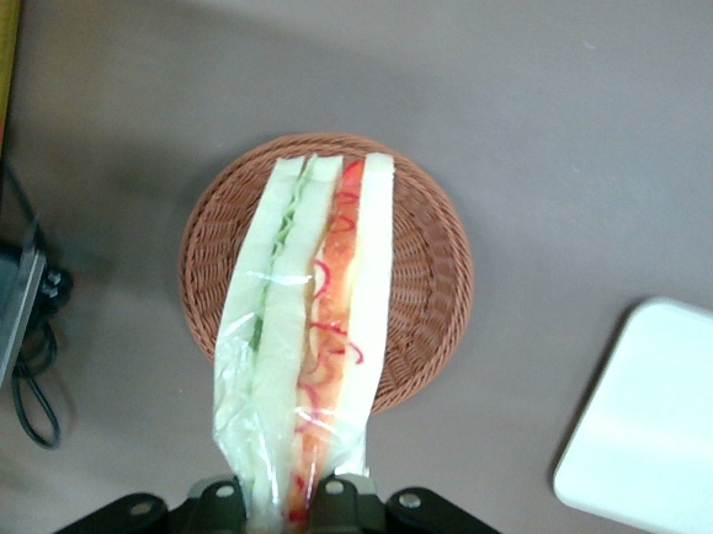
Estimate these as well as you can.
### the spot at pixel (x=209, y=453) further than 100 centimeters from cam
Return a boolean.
False

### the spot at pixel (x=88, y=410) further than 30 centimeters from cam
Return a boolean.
True

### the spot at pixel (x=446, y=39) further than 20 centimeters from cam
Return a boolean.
True

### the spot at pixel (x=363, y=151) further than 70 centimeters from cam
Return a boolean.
False

